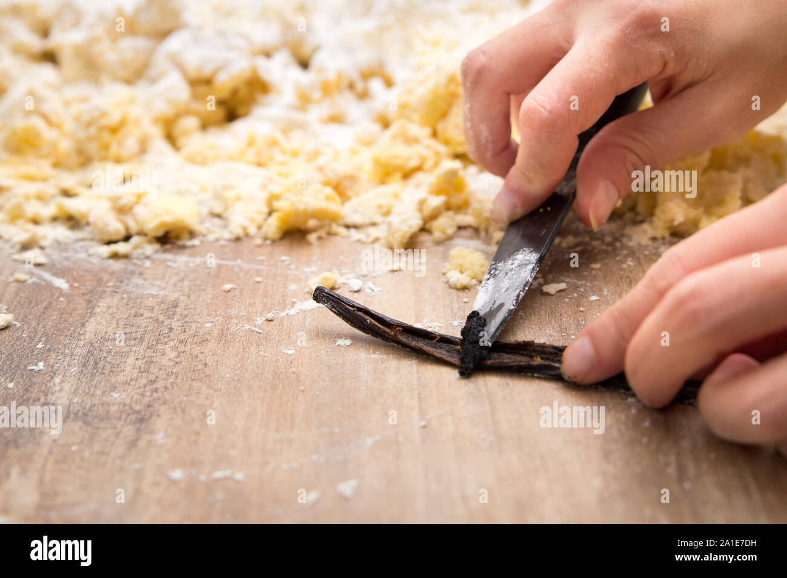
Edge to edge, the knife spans 15 mm.
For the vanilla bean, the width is 8 mm.
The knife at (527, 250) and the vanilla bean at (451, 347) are 48 mm apart.
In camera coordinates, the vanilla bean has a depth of 291 mm.
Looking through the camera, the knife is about 315 mm away.
